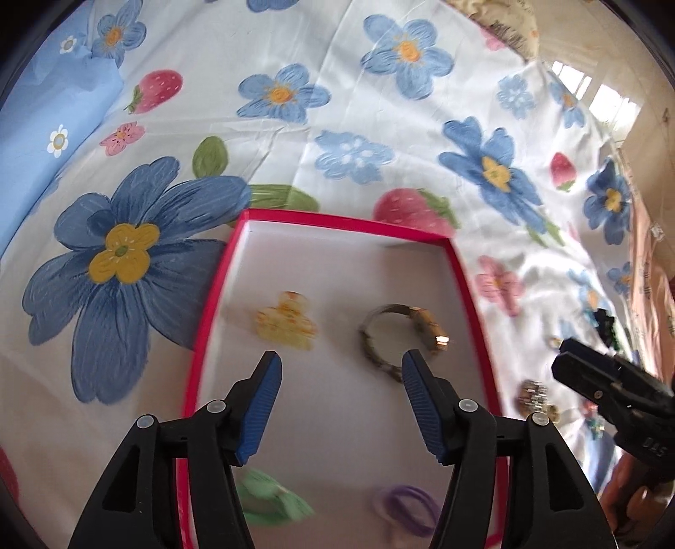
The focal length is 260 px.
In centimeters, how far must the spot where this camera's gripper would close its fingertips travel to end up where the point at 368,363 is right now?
6.7

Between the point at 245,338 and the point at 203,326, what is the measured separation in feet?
0.12

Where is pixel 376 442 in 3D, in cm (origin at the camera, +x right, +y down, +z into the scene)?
(2.3, 10.5, 15.7)

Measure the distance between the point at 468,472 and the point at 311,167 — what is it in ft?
1.13

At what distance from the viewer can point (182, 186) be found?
0.783ft

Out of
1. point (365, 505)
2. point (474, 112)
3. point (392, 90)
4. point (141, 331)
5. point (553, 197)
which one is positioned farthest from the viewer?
point (553, 197)

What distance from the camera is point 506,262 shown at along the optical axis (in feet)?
0.97

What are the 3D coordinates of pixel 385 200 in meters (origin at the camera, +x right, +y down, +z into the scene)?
(0.055, -0.111, 0.315)

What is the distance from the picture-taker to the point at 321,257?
239mm

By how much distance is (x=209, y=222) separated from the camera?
224mm

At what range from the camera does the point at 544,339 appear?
0.24m

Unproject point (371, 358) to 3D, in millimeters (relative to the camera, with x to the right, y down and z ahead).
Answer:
(22, 53, 192)

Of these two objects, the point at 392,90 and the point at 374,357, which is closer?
the point at 374,357

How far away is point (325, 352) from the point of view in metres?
0.19

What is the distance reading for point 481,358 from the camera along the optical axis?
18.8cm

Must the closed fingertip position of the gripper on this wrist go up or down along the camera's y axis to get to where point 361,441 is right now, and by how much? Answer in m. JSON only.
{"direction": "down", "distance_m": 0.069}

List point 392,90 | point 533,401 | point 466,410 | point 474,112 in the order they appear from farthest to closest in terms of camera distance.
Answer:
point 474,112
point 392,90
point 533,401
point 466,410

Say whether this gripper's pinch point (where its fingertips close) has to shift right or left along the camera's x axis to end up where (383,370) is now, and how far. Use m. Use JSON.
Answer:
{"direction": "right", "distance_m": 0.031}

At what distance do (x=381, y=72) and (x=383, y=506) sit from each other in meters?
0.54

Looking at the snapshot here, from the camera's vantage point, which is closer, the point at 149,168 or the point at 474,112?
the point at 149,168

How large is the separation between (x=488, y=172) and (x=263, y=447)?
0.56m

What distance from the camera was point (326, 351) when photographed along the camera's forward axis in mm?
191

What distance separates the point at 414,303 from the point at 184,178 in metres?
0.29

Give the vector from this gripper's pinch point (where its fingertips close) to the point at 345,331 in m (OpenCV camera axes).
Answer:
(0.003, -0.001, 0.073)

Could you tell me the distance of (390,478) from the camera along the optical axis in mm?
142

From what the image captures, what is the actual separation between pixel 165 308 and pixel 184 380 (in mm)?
62

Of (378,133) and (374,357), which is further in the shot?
(378,133)
